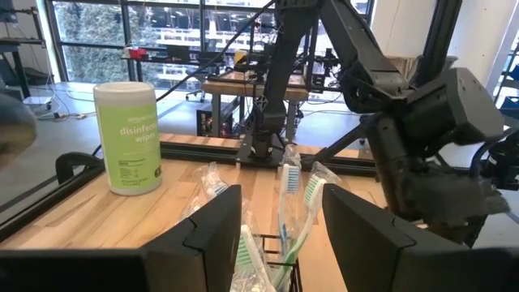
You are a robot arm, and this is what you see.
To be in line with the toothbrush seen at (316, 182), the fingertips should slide 3.8 centimeters right.
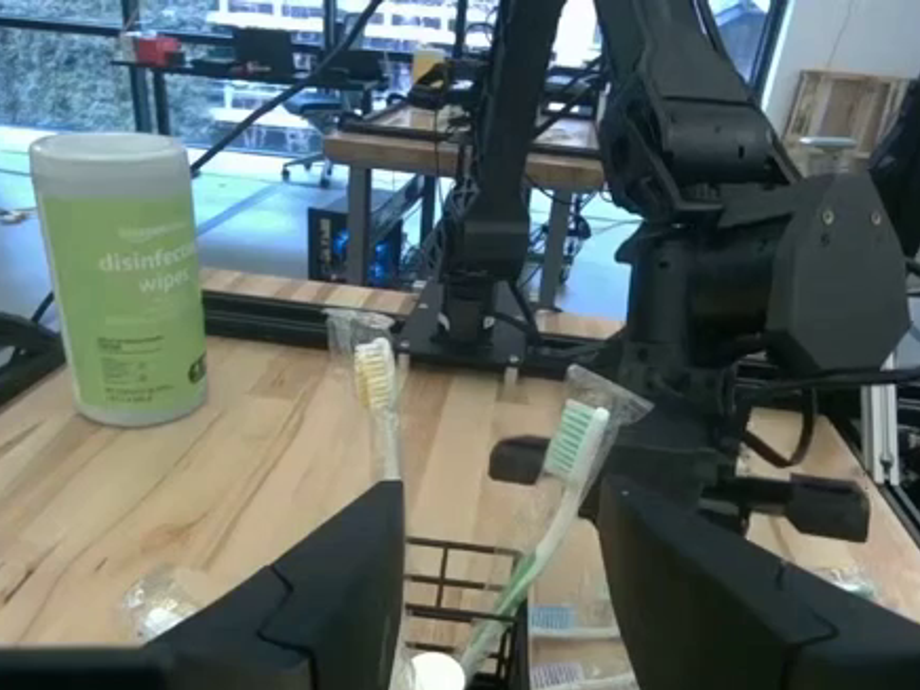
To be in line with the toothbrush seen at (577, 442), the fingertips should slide 3.4 centimeters right.
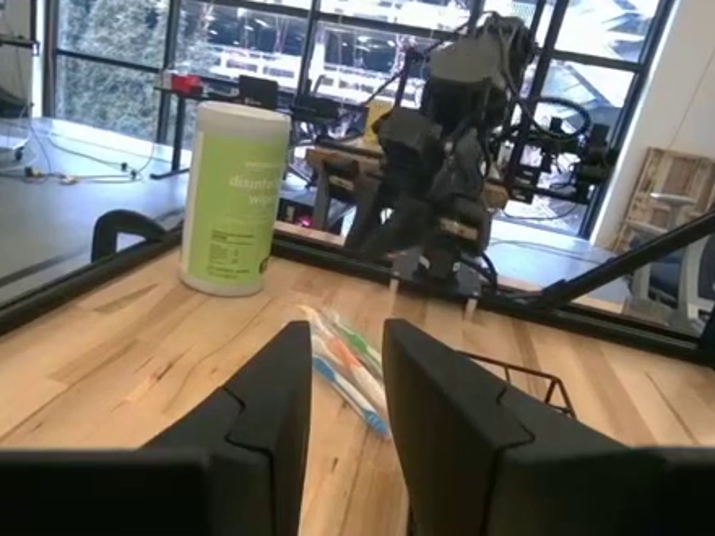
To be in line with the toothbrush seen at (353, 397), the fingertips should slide 3.2 centimeters right.
